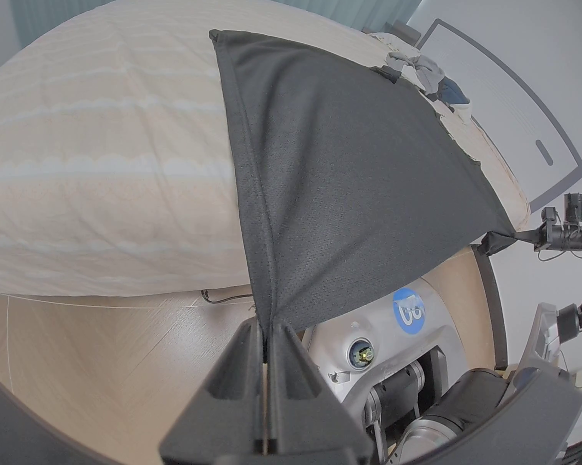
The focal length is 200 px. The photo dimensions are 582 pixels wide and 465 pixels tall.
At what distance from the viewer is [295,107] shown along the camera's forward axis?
0.640ft

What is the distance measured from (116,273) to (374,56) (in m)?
0.958

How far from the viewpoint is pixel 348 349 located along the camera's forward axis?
0.937 ft

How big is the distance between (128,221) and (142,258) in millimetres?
51

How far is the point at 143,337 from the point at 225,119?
51.3 centimetres

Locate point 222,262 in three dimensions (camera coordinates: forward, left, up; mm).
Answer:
(195, 69, -31)

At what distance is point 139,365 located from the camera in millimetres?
337

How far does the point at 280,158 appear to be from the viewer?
0.163 meters

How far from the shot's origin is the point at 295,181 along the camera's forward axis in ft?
0.535

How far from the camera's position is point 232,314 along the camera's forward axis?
1.619 feet

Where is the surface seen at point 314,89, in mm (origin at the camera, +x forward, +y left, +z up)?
(221, -35, 183)

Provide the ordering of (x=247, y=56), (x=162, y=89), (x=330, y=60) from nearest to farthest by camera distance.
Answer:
1. (x=162, y=89)
2. (x=247, y=56)
3. (x=330, y=60)

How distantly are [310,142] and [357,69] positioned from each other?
29.5 centimetres

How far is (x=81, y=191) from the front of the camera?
94 mm

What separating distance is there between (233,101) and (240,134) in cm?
4.7

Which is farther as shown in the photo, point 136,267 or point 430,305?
point 430,305

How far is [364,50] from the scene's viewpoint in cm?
55.9

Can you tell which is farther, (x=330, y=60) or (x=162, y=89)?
(x=330, y=60)

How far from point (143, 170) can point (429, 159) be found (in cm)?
39.0

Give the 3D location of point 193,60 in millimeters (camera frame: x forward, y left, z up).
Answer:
(182, 119, 223)

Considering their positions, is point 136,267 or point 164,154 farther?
point 136,267

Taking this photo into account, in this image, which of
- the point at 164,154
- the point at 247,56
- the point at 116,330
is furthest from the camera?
the point at 116,330

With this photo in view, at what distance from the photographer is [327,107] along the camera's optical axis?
0.219m
